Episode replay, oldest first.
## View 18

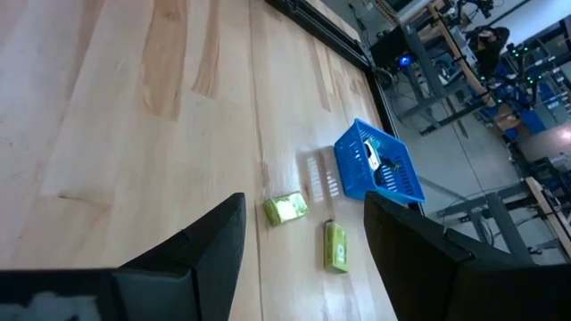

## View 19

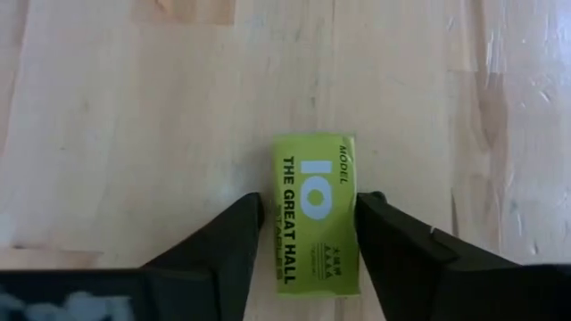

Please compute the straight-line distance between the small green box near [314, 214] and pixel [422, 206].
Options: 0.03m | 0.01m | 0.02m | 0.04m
0.04m
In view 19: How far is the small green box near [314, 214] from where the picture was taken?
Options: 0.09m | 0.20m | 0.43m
0.09m
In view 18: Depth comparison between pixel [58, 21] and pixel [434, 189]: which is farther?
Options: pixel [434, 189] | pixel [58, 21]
pixel [434, 189]
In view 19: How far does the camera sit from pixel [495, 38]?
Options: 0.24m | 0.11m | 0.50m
0.11m
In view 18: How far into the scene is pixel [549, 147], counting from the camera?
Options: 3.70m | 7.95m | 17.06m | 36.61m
3.70m
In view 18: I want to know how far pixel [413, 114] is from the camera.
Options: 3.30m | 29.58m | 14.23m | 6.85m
3.30m
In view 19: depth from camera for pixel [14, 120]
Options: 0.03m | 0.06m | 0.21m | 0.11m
0.11m
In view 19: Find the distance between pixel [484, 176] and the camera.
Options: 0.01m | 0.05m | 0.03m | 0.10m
0.10m
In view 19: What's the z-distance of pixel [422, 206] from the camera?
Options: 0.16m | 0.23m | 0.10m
0.10m
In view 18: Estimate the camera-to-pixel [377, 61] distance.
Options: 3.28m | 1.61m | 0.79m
3.28m
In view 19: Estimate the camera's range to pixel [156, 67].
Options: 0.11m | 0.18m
0.11m
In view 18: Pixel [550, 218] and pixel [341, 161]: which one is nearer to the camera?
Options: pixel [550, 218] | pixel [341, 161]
pixel [341, 161]
